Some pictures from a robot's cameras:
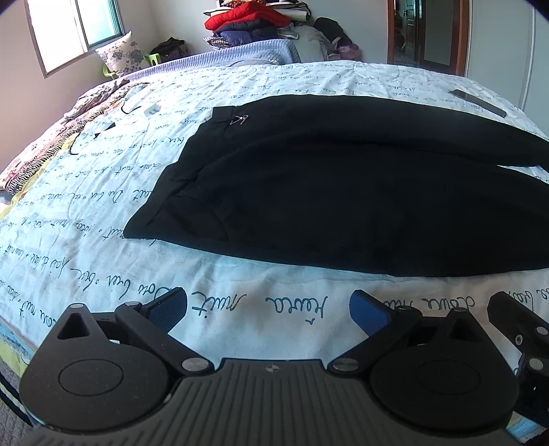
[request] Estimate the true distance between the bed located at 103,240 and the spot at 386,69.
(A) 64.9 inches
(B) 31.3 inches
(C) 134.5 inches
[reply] B
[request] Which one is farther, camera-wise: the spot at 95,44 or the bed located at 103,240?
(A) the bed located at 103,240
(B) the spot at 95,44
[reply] B
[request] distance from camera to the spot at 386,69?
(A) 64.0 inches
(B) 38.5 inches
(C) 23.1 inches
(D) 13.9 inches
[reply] C
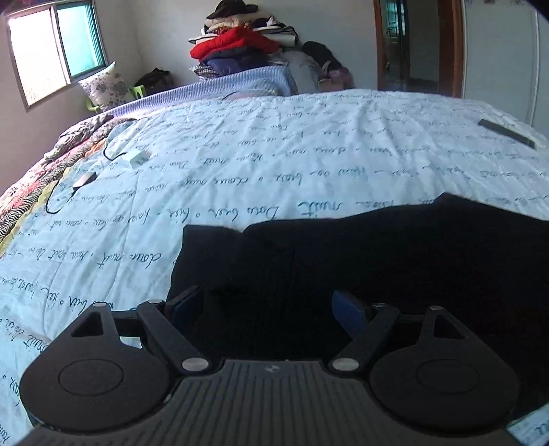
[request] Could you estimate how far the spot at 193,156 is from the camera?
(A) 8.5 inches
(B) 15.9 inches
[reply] B
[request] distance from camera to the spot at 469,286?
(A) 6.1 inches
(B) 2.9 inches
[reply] A
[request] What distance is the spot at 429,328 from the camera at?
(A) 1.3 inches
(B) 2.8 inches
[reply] B
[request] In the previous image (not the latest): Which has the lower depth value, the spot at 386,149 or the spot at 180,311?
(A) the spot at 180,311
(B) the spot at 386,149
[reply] A
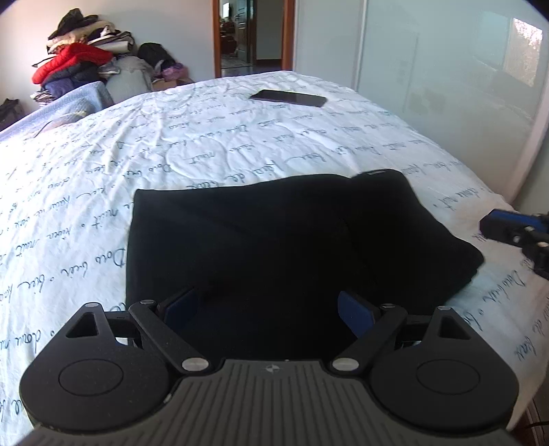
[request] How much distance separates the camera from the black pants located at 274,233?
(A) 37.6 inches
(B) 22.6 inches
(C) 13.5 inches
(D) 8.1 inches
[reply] D
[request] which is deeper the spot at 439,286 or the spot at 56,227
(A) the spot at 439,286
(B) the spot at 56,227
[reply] B
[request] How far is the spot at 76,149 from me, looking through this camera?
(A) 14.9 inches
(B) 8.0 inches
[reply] A
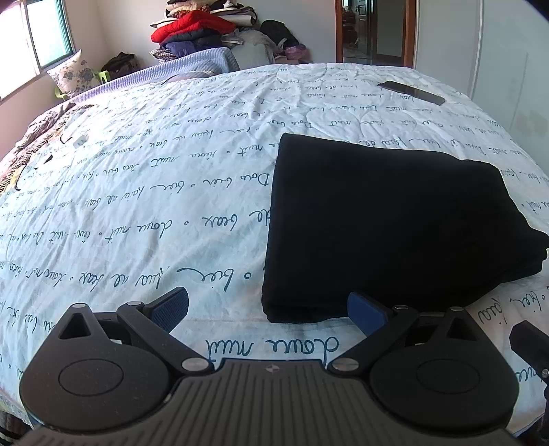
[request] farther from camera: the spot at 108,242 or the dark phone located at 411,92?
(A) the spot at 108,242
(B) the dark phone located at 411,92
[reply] B
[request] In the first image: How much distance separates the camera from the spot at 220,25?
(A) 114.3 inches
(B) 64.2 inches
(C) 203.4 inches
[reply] B
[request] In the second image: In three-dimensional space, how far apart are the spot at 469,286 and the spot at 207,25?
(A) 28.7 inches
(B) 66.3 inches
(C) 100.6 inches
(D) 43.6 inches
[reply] C
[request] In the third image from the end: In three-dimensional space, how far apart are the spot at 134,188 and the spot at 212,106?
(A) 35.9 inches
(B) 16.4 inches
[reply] B
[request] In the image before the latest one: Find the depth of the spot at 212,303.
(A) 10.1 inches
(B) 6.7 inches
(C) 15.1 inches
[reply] B
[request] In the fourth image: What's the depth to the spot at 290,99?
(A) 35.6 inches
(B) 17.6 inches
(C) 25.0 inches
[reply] B
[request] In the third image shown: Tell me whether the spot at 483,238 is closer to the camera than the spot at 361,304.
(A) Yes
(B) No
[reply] B
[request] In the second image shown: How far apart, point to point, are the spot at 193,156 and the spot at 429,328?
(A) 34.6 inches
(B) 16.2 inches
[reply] B
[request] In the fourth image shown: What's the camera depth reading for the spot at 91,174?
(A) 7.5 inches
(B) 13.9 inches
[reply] B
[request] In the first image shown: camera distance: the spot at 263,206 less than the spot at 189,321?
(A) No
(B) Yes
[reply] A
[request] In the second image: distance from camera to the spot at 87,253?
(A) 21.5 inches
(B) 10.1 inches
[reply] B
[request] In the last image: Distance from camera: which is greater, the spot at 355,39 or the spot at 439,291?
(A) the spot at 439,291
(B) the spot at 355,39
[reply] B
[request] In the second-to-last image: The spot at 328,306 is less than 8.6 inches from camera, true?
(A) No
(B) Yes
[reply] B
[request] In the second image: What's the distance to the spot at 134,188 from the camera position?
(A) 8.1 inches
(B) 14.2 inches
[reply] B
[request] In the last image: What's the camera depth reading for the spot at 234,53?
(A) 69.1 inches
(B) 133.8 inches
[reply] A
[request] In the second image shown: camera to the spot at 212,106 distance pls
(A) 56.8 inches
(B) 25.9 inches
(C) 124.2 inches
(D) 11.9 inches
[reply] B
